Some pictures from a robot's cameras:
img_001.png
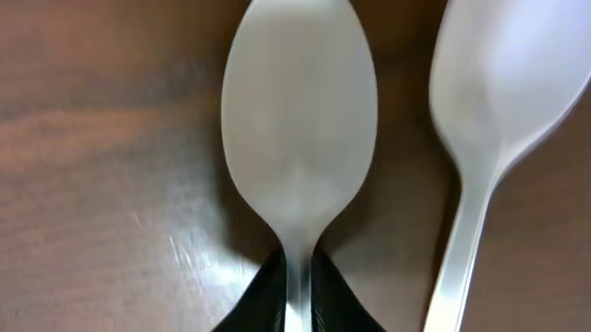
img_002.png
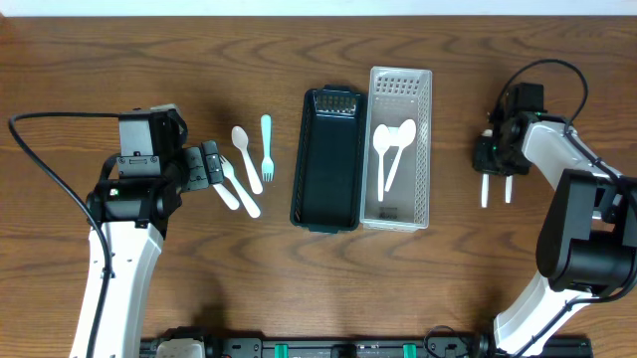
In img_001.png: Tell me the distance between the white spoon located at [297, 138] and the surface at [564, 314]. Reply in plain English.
The distance is about 11.0 cm.

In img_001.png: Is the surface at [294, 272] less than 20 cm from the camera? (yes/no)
yes

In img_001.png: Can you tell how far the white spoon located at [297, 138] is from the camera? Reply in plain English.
Approximately 7.9 cm.

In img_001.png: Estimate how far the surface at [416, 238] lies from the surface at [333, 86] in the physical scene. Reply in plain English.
I'd say 5.5 cm.

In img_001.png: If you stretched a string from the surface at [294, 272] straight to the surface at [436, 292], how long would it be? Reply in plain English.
5.0 cm

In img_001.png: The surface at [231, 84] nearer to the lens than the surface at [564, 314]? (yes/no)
yes

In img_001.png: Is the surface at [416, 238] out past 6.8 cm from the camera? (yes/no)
yes

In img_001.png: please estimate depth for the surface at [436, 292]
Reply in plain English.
Maybe 9.9 cm.

